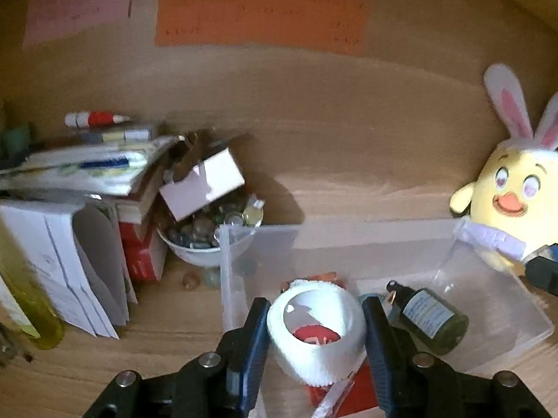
What width must the gripper clear to close on the white tape roll? Measure in inches. Digits only. -> 1.3
Measure the dark green bottle @ <429, 318> to the white tape roll @ <309, 303>, straight line. Measure in inches. Digits only. -> 5.7
What depth does the camera see the dark green bottle at? Measure in inches. Digits only. -> 8.5
What's the range from the camera to the white tape roll? Measure in inches. Digits only. -> 4.6
